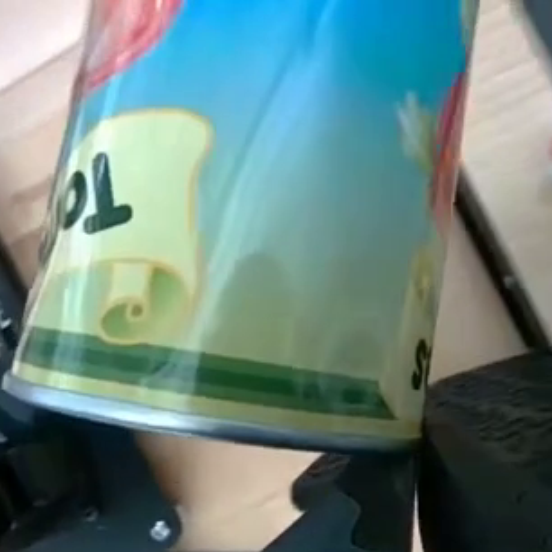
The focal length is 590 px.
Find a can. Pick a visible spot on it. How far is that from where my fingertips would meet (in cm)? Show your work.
Where the fingertips would meet: pixel (410, 432), depth: about 11.0 cm
Can: pixel (231, 314), depth: about 7.5 cm
Ahead = object depth - fingertip depth = 7.5 - 11.0 = -3.5 cm
Right of the fingertips: about -2.6 cm
Down from the fingertips: about -2.1 cm
Distance = sqrt(ahead^2 + right^2 + down^2) = sqrt((-3.5)^2 + (-2.6)^2 + (-2.1)^2) = 4.8 cm
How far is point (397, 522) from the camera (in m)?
0.065
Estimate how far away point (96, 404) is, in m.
0.075
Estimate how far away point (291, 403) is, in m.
0.077
